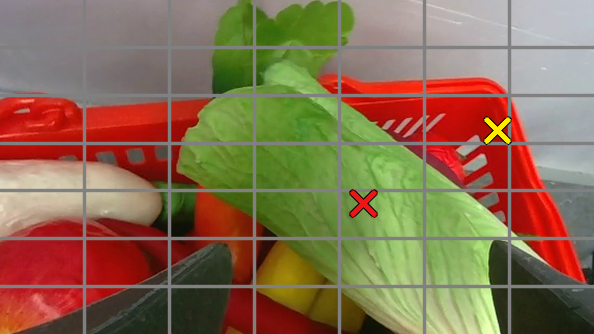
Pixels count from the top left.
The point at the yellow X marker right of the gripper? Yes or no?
Yes
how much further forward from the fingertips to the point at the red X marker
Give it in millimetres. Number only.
41
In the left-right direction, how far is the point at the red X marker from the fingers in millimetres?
right by 2
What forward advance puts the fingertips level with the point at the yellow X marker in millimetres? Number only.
168
